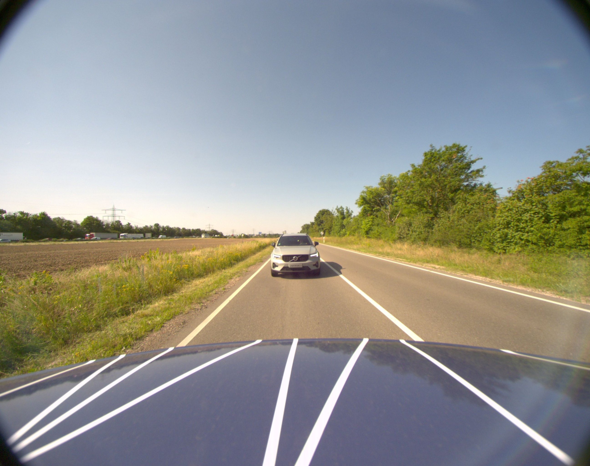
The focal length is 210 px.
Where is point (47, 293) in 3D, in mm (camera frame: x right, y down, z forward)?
(-6270, 1462, 5228)

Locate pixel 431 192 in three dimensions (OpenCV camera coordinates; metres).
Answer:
(10.78, -3.41, 16.57)

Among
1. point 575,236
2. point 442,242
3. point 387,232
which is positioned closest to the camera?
point 575,236

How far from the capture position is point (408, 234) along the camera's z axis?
55.6ft

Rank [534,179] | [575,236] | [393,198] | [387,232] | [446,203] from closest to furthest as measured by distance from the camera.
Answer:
[575,236]
[534,179]
[446,203]
[387,232]
[393,198]

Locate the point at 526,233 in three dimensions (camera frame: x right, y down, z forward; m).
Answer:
(9.12, -0.07, 8.20)

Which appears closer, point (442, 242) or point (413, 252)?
point (442, 242)

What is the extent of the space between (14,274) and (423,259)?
18783mm

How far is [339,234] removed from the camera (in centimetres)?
3966

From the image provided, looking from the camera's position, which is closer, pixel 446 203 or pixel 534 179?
pixel 534 179

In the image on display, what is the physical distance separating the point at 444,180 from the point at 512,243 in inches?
306

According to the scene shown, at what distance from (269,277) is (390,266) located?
19.8ft

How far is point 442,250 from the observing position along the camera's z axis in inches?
498

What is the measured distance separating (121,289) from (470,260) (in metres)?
13.5

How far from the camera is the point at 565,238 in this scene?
7261mm

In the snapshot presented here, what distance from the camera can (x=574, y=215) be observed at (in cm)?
694

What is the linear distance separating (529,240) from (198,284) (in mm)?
13026

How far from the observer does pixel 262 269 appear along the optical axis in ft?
33.8

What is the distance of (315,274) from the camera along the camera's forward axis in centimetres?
800

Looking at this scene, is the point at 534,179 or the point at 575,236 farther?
the point at 534,179

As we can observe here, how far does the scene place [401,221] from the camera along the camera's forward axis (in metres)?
17.6

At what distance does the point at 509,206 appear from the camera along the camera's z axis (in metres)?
8.91

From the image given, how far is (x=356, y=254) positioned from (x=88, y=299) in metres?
14.8
